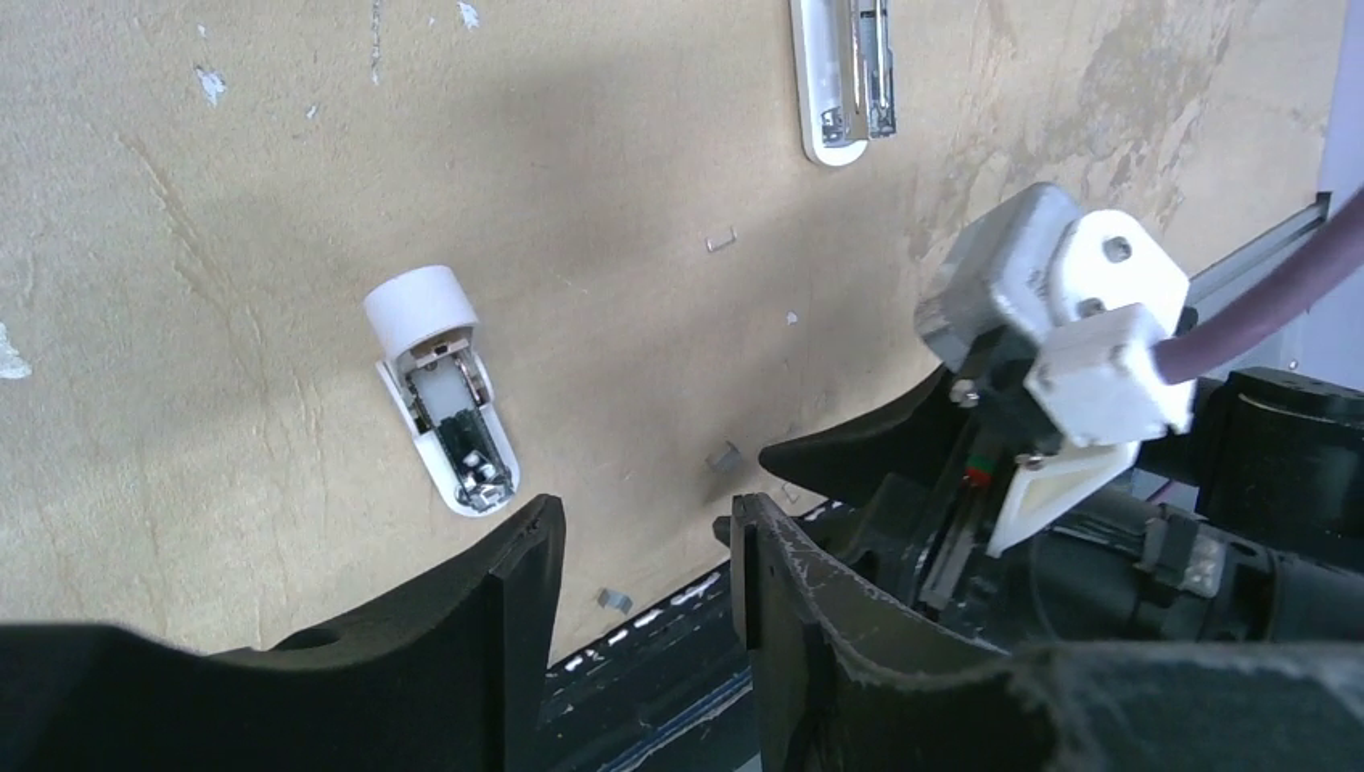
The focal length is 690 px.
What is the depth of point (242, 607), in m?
0.212
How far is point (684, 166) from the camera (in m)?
0.252
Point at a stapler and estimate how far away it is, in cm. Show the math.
Pixel: (447, 401)
Edge pixels: (396, 407), (489, 381)
Size in the image = √((489 - 396)² + (407 - 381)²) = 97 px
Actual size ≈ 2.8 cm
Distance from the camera = focal length · actual size / size in the image = 690 · 2.8 / 97 = 19.9 cm
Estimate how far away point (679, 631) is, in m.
0.307
